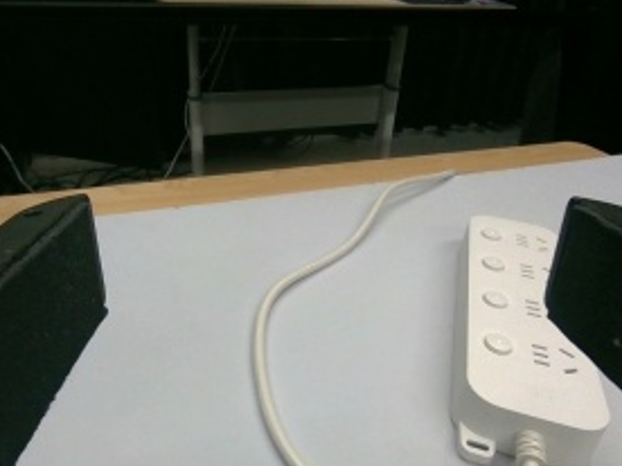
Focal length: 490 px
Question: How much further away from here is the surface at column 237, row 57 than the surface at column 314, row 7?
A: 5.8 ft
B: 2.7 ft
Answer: B

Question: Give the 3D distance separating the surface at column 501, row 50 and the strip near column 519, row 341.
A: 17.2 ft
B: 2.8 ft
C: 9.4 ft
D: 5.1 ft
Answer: C

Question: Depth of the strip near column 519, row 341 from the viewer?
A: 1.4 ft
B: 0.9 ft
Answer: B

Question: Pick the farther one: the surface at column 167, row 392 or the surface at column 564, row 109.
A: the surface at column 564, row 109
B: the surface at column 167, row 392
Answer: A

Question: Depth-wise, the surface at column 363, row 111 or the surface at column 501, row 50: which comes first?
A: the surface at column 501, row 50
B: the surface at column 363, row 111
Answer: B

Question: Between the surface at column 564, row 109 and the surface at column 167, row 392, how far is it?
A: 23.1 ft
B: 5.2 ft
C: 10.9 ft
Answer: B

